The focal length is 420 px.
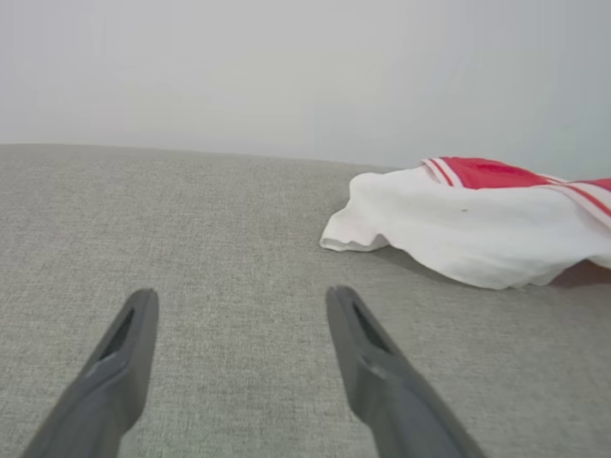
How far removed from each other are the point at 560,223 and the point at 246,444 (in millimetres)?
187

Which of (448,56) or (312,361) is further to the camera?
(448,56)

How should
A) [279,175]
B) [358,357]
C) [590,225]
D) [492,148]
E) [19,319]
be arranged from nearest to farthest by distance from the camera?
[358,357] < [19,319] < [590,225] < [279,175] < [492,148]

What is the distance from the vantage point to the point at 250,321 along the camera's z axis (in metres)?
0.20

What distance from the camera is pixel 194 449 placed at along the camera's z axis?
148 mm

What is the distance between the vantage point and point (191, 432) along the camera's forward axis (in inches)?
6.00

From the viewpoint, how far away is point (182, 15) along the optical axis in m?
0.44

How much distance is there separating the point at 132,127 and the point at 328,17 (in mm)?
260

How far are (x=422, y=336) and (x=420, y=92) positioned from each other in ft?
1.24

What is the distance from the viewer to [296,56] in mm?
474

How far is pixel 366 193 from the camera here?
0.26 m

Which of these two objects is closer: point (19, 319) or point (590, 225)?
point (19, 319)

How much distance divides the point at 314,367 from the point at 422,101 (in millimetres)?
416

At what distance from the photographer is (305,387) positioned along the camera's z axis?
0.572ft

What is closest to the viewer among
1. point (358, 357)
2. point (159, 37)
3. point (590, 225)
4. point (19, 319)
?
point (358, 357)

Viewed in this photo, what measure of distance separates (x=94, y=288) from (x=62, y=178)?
5.27 inches

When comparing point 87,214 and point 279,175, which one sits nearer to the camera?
point 87,214

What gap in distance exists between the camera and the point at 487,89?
517 mm

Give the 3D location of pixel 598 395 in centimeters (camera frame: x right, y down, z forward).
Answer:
(12.3, 7.1, 19.3)

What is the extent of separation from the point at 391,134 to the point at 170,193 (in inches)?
13.11

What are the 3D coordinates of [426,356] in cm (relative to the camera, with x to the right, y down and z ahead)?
(5.3, 5.7, 19.6)

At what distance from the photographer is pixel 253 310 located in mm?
204

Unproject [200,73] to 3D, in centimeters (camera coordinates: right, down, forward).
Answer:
(-11.9, -17.7, 47.4)
